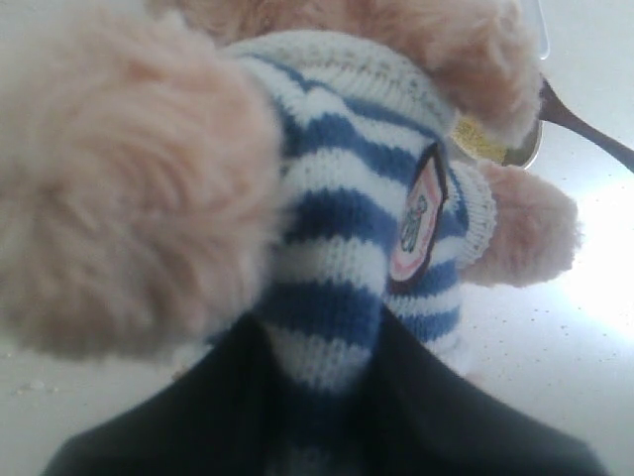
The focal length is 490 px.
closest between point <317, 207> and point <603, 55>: Point <317, 207>
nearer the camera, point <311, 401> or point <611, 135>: Point <311, 401>
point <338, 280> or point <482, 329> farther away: Point <482, 329>
